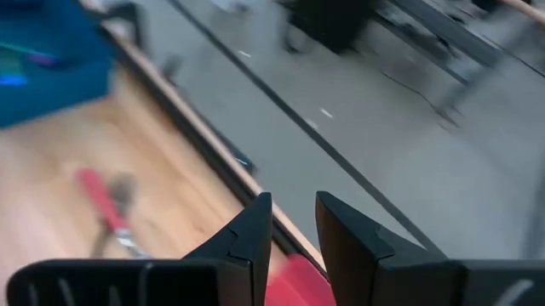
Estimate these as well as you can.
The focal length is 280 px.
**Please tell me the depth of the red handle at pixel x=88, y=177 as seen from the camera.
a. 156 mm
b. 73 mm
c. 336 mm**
c

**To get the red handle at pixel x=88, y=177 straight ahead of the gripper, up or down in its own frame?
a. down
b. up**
a

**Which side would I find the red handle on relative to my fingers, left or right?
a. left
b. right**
a

